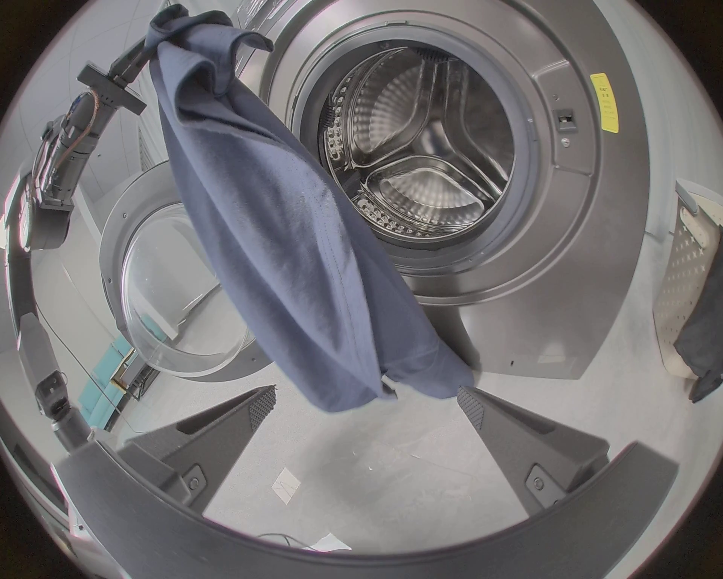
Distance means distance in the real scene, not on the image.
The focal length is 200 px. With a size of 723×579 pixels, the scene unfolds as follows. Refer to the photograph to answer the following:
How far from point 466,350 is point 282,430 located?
57.5 cm

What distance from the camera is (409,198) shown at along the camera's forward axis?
51.1 centimetres

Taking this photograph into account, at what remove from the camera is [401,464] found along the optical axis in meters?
0.32

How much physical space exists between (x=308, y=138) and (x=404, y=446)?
61.0 cm

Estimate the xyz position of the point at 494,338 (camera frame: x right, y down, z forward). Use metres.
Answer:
(0.234, 0.089, 0.301)

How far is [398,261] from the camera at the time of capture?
0.31 metres

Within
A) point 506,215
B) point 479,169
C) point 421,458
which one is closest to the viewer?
point 506,215

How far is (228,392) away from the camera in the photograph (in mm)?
736

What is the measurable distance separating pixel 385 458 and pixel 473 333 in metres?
0.33

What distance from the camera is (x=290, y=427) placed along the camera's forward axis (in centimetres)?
49.9

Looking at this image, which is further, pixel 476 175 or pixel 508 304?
pixel 476 175

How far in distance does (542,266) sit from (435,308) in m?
0.18

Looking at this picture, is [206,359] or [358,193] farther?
[358,193]

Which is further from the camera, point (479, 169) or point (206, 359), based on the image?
point (479, 169)

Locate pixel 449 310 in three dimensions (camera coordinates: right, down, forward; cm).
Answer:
(14.6, 3.6, 31.5)

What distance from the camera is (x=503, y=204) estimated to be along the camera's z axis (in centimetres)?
17.8

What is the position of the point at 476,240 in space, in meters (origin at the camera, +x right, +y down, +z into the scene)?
(0.139, -0.059, 0.217)

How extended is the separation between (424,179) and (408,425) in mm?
607

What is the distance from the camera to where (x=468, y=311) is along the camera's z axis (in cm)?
29.5

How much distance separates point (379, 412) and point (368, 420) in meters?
0.04

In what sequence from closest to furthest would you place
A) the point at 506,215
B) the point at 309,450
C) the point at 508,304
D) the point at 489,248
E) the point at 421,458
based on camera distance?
the point at 506,215
the point at 489,248
the point at 508,304
the point at 421,458
the point at 309,450

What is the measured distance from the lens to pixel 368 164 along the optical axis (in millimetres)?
512

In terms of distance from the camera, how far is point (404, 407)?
425 millimetres
